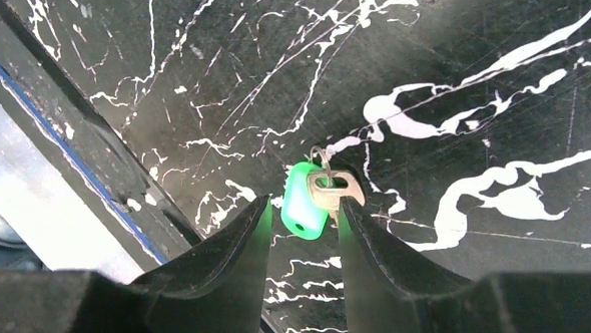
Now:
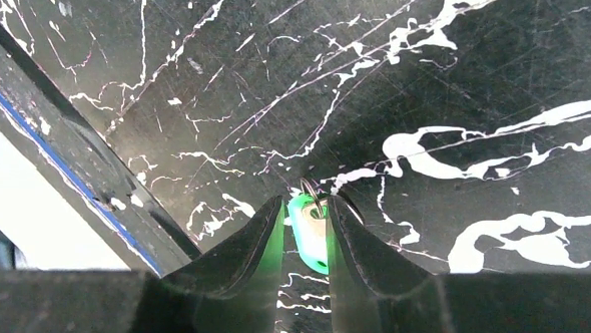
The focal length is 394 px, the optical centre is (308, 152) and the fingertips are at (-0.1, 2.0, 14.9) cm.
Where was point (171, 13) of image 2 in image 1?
[175, 3]
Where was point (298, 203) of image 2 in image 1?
[302, 170]
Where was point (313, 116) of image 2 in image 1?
[300, 89]
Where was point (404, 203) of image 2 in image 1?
[388, 169]
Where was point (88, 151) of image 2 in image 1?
[107, 152]
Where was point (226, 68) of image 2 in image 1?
[223, 50]
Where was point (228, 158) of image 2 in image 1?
[229, 142]
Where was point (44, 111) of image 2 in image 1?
[69, 116]
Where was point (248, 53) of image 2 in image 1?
[241, 33]
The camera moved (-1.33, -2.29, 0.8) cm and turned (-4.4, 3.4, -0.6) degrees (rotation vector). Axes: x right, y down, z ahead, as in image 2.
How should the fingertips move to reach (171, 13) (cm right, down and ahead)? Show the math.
Same point in image 1: (175, 3)
Lens distortion: small
Without the rotation = (175, 3) rotated by (4.4, -3.4, 0.6) degrees = (145, -38)
Disparity in y = -38 - 13 = -51 px
Pixels from centre = -38 - 152 = -190 px
Depth = (focal length * move down - pixels from centre * move ahead) / disparity = (394 * (-2.29) - (-190) * 0.8) / (-51) = (-902.26 - (-152)) / (-51) = -750.26 / (-51) = 14.7 cm
Right of the camera = (x - centre x) * depth / focal length = (171 - 308) * 14.7 / 394 = -5.1 cm
Down from the camera = (y - centre y) * depth / focal length = (13 - 152) * 14.7 / 394 = -5.2 cm
From the fingertips = (right, down, depth) - fingertips = (-5.1, -5.2, 14.7) - (-0.1, 2.0, 14.9) = (-5.0, -7.2, -0.2) cm
Would the fingertips close on that exact spot? no
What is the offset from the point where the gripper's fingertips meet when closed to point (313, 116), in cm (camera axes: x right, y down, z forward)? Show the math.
Same point in image 1: (300, 89)
Lens distortion: small
Without the rotation = (300, 89) rotated by (4.4, -3.4, 0.6) degrees = (277, 57)
Disparity in y = 57 - 116 = -59 px
Pixels from centre = 57 - 152 = -95 px
Depth = (focal length * move down - pixels from centre * move ahead) / disparity = (394 * (-2.29) - (-95) * 0.8) / (-59) = (-902.26 - (-76)) / (-59) = -826.26 / (-59) = 14.0 cm
Right of the camera = (x - centre x) * depth / focal length = (313 - 308) * 14.0 / 394 = 0.2 cm
Down from the camera = (y - centre y) * depth / focal length = (116 - 152) * 14.0 / 394 = -1.3 cm
From the fingertips = (right, down, depth) - fingertips = (0.2, -1.3, 14.0) - (-0.1, 2.0, 14.9) = (0.3, -3.3, -0.9) cm
Would the fingertips close on that exact spot? no
